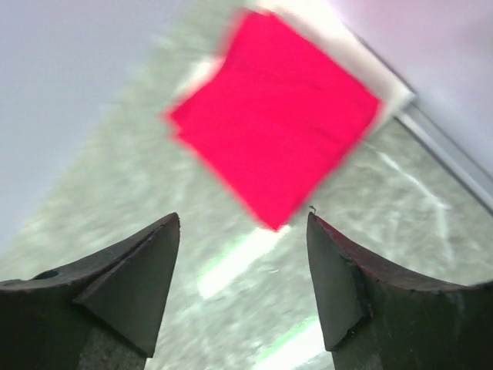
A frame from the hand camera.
Measure the width of the red cloth near x=281, y=113 from the image. Reply in plain English.

The real-world width of the red cloth near x=281, y=113 is close to 0.209m.

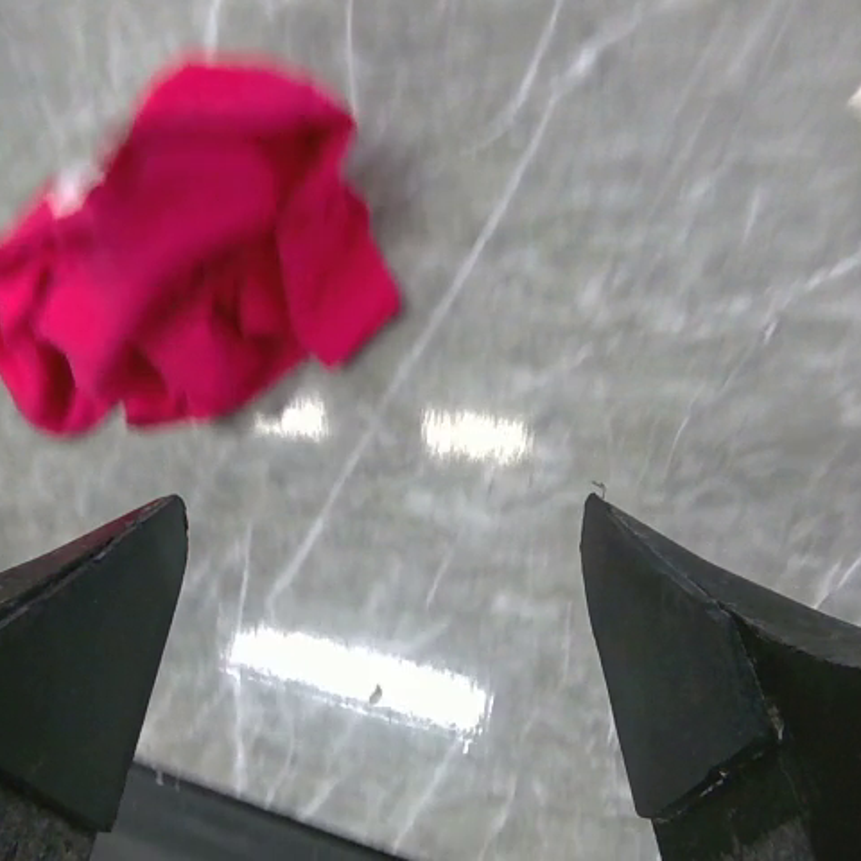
Measure the width of the cloth near x=169, y=277 from the image. Reply in plain English.

The real-world width of the cloth near x=169, y=277 is close to 0.149m.

